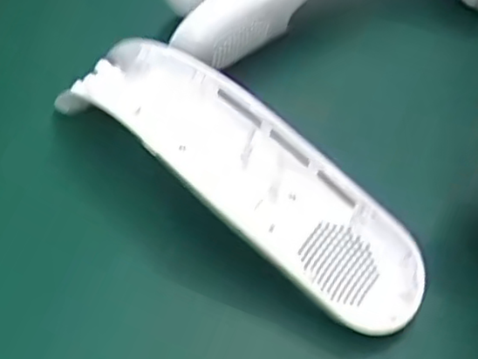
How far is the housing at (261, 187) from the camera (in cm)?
32.3
